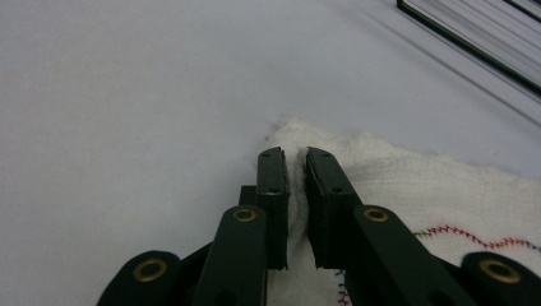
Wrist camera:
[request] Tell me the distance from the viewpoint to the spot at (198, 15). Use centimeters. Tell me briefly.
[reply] Somewhere near 14.5 cm.
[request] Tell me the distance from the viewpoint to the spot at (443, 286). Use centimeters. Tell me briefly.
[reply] Somewhere near 4.6 cm.
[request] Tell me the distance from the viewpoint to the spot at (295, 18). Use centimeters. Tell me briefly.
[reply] Somewhere near 15.9 cm.
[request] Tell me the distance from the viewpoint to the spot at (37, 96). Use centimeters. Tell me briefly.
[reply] Somewhere near 10.9 cm.
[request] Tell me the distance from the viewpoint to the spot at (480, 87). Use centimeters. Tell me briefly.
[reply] Somewhere near 16.9 cm.
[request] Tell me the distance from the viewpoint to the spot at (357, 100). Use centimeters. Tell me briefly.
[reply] Somewhere near 14.4 cm.
